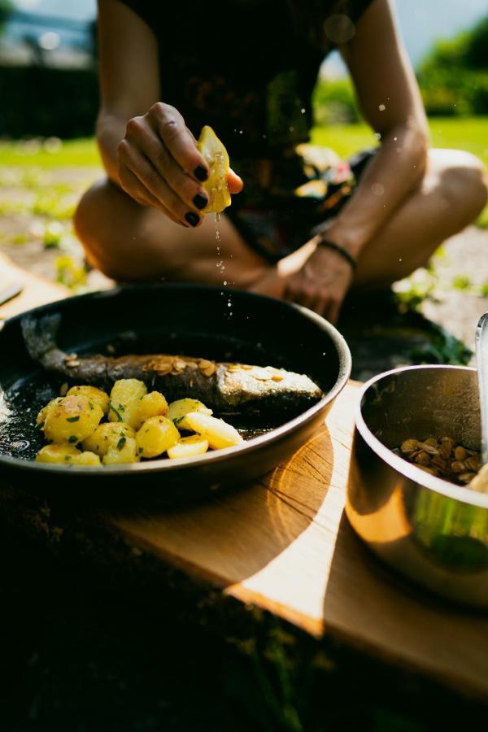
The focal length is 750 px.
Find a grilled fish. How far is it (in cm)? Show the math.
Pixel: (177, 376)
Edge pixels: (26, 344), (316, 400)
Span in the image = sqrt((316 - 26)**2 + (400 - 344)**2) = 295 px
Actual span ~ 25.6 cm
Distance from the camera = focal length * actual span / span in the image = 750 * 25.6 / 295 = 65.1 cm
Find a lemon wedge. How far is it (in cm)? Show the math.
Pixel: (215, 171)
Edge pixels: (206, 124), (220, 212)
Span in the image = sqrt((220 - 206)**2 + (212 - 124)**2) = 89 px
Actual span ~ 6.7 cm
Distance from the camera = focal length * actual span / span in the image = 750 * 6.7 / 89 = 56.5 cm
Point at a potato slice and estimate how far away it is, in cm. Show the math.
Pixel: (72, 420)
Edge pixels: (44, 433), (99, 406)
Span in the image = sqrt((99 - 44)**2 + (433 - 406)**2) = 61 px
Actual span ~ 4.7 cm
Distance from the camera = focal length * actual span / span in the image = 750 * 4.7 / 61 = 57.8 cm
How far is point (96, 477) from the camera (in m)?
0.491
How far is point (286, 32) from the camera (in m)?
0.898
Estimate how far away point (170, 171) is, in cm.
55.2
